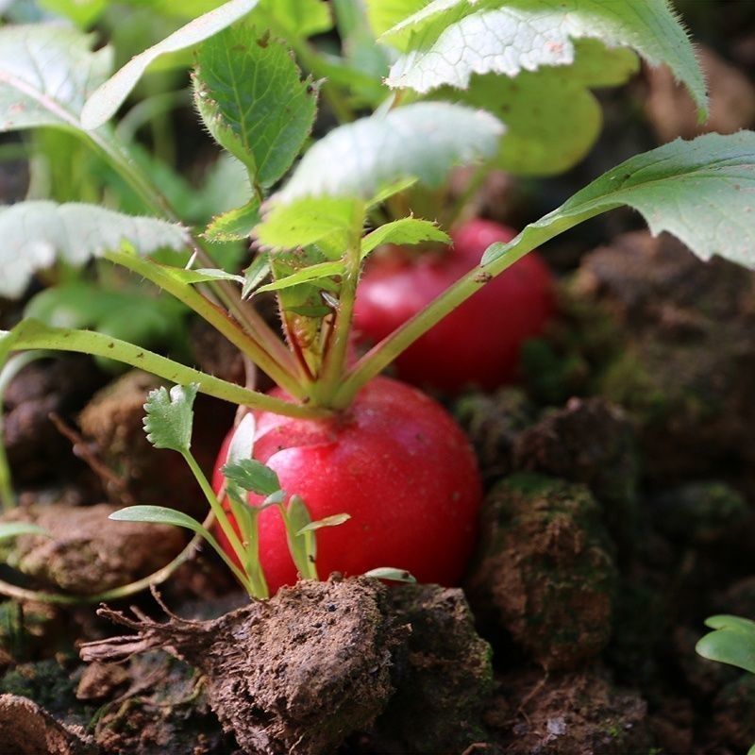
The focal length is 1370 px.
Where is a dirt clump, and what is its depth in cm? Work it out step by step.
Location: (545, 569)
Edges: (524, 473), (567, 667)
Apparent size = √((567 − 524)² + (667 − 473)²) = 199 px
Physical size ≈ 2.6 cm
Distance = focal length × physical size / apparent size = 1370 × 2.6 / 199 = 17.9 cm
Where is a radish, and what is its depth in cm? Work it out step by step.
Location: (372, 485)
Edges: (215, 470), (479, 496)
Apparent size = √((479 − 215)² + (496 − 470)²) = 265 px
Physical size ≈ 3.4 cm
Distance = focal length × physical size / apparent size = 1370 × 3.4 / 265 = 17.6 cm
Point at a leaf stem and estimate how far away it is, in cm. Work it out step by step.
Location: (434, 315)
Edges: (330, 404), (559, 230)
Apparent size = √((559 − 330)² + (404 − 230)²) = 288 px
Physical size ≈ 3.7 cm
Distance = focal length × physical size / apparent size = 1370 × 3.7 / 288 = 17.6 cm
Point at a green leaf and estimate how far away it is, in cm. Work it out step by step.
Location: (394, 151)
Edges: (276, 194), (499, 123)
Apparent size = √((499 − 276)² + (194 − 123)²) = 234 px
Physical size ≈ 2.3 cm
Distance = focal length × physical size / apparent size = 1370 × 2.3 / 234 = 13.5 cm
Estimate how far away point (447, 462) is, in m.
0.182
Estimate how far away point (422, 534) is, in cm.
17.6
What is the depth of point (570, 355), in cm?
23.7
